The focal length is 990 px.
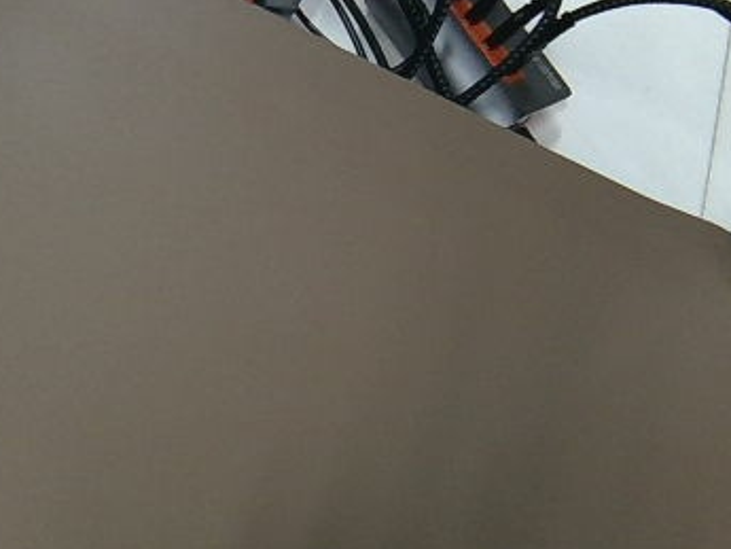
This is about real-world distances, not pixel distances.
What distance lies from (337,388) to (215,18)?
0.136 m

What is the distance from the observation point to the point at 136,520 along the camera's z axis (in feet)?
0.906

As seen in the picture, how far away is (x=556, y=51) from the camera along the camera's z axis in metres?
0.493

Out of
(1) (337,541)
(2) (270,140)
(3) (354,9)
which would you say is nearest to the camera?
(1) (337,541)

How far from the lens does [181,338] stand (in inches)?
11.78

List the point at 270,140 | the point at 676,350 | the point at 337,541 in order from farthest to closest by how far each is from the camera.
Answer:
1. the point at 676,350
2. the point at 270,140
3. the point at 337,541

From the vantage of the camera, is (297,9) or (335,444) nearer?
(335,444)

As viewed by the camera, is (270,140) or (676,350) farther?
(676,350)

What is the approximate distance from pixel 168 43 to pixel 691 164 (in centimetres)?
28.6

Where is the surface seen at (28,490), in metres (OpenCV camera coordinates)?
(-0.094, 0.060, 0.267)

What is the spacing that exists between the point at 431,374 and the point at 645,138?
0.226 metres

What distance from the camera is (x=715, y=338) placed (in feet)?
1.240

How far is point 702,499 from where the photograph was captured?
1.162ft

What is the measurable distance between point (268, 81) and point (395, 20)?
106 mm

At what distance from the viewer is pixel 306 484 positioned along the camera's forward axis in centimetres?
30.0

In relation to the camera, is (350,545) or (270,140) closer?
(350,545)

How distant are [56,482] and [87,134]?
0.110 metres

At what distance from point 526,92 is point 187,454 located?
24.5 cm

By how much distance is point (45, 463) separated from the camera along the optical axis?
271 mm

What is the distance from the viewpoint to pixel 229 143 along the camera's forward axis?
0.328m

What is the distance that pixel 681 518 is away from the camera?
1.142 feet

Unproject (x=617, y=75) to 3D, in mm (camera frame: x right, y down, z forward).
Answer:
(125, -99, 505)

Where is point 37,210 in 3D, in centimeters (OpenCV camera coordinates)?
(-10.0, -2.0, 29.4)
